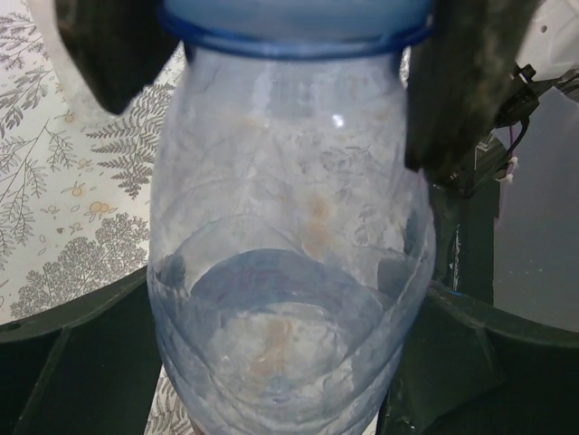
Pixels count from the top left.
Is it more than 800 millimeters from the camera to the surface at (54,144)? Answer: no
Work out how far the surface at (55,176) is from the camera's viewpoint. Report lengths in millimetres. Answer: 343 millimeters
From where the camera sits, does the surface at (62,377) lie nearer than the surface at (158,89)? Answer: yes
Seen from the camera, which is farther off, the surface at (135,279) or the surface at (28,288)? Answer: the surface at (28,288)
